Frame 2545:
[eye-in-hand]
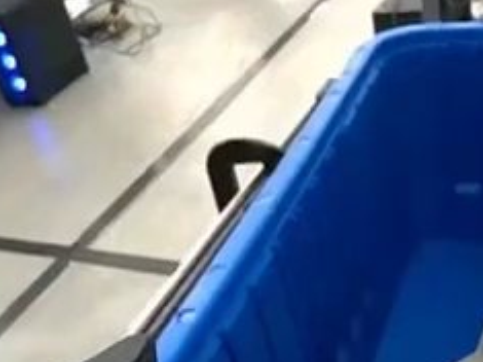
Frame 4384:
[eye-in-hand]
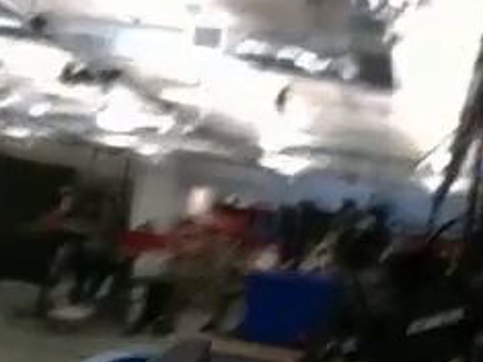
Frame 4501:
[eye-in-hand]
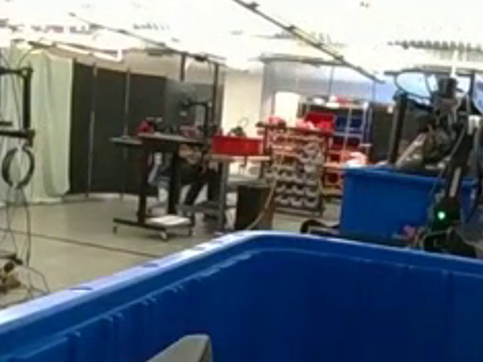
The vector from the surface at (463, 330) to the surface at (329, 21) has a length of 18.3 ft.
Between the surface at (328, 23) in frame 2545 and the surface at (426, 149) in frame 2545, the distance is 11.3 ft.
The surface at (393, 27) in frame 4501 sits 18.5 ft from the camera.
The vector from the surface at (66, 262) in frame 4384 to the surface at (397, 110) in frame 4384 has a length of 10.7 ft.
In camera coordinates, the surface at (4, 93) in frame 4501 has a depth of 15.4 ft.
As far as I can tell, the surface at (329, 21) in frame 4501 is 19.1 ft from the camera.
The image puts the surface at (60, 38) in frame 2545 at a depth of 12.6 ft.
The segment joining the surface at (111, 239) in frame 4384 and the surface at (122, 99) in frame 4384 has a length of 4.2 ft.
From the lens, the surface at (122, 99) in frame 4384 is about 20.7 ft away.
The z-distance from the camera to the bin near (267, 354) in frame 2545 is 1.1 ft.
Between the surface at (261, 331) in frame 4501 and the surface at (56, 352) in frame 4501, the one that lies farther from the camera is the surface at (261, 331) in frame 4501.
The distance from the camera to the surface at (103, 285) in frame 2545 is 7.5 ft.
